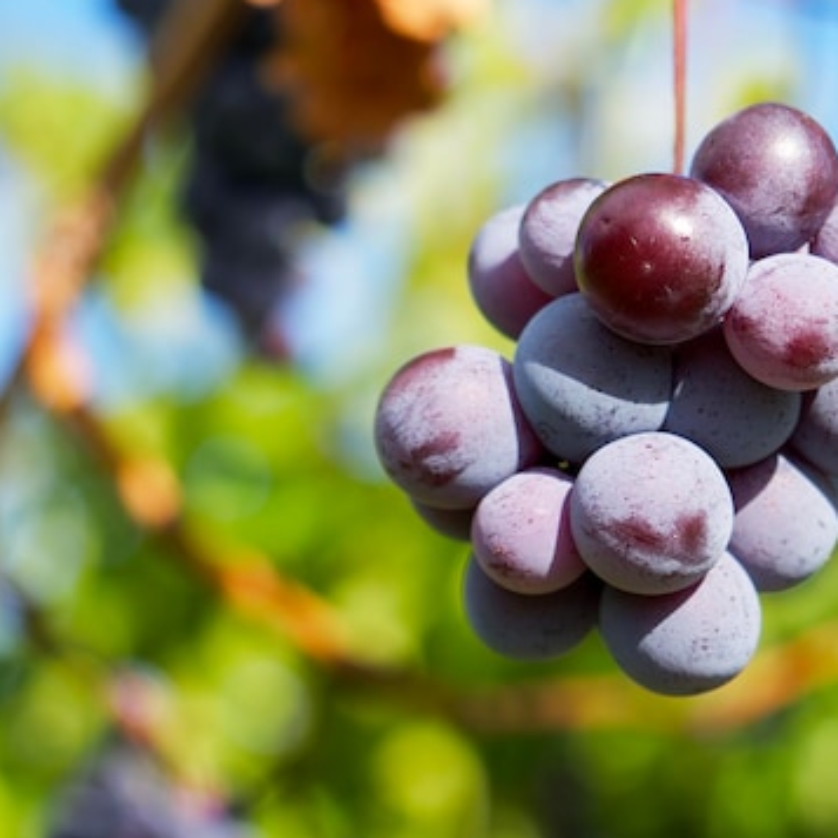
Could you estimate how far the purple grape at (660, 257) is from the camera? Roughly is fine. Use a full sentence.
The camera depth at the purple grape at (660, 257) is 210 mm.
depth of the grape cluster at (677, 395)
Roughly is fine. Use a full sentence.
The z-distance from the camera to the grape cluster at (677, 395) is 227 mm.
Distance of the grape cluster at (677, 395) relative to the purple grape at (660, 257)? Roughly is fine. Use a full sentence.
The purple grape at (660, 257) and the grape cluster at (677, 395) sit about 21 mm from each other.
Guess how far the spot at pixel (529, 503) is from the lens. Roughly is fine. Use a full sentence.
The camera sees the spot at pixel (529, 503) at a depth of 227 mm.
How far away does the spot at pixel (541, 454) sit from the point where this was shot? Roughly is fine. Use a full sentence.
In camera coordinates, the spot at pixel (541, 454) has a depth of 233 mm.
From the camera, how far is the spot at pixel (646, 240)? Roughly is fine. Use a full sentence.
Relative to the camera, the spot at pixel (646, 240) sits at a depth of 212 mm.
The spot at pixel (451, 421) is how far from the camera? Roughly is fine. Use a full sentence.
The camera sees the spot at pixel (451, 421) at a depth of 226 mm.
